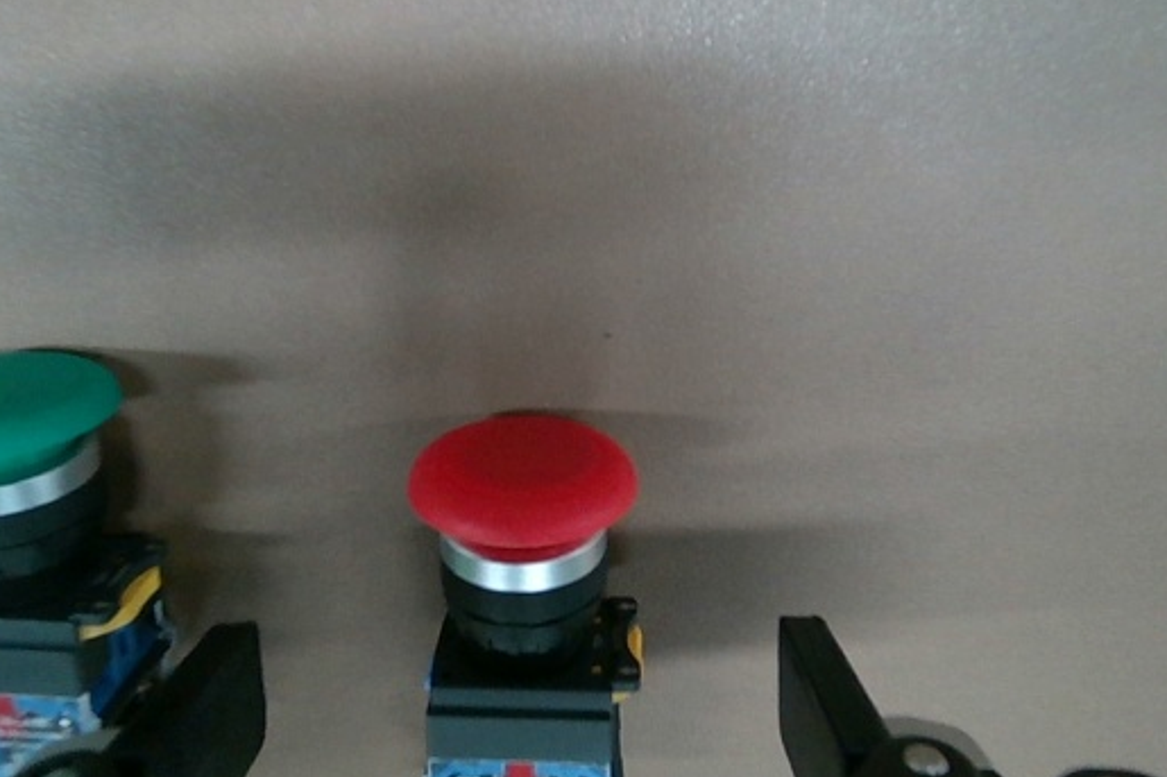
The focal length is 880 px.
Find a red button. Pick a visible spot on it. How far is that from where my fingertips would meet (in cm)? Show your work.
Where the fingertips would meet: pixel (520, 635), depth ≈ 16.4 cm
Red button: pixel (520, 488), depth ≈ 15.0 cm
Forward = object depth − fingertip depth = 15.0 − 16.4 = -1.4 cm
Right of the fingertips ≈ 0.1 cm
Down from the fingertips ≈ -3.0 cm
Straight-line distance = √(forward² + right² + down²) = √((-1.4)² + 0.1² + (-3.0)²) = 3.3 cm
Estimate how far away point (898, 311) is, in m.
0.164
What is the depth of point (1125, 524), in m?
0.174
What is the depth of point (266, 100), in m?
0.156
